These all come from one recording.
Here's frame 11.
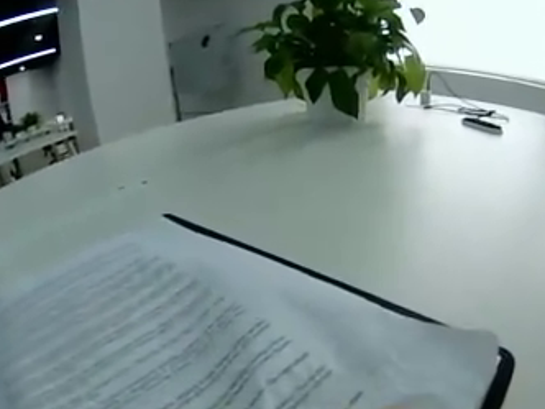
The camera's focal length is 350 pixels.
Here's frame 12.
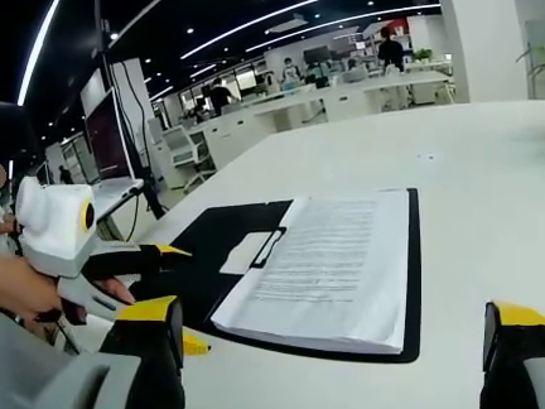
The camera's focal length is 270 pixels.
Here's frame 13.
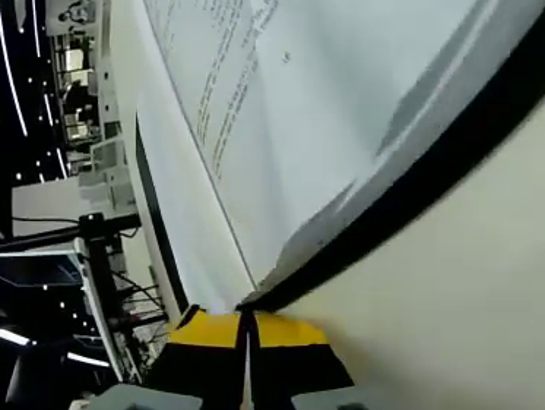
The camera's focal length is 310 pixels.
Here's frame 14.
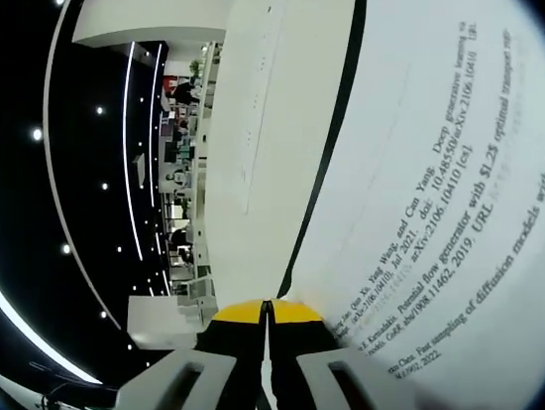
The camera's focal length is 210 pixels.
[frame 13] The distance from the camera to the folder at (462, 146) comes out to 0.049 meters.
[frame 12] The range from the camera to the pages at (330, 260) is 0.321 meters.
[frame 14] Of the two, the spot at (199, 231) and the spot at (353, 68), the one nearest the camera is the spot at (353, 68).
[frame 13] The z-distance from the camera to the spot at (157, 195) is 0.329 meters.
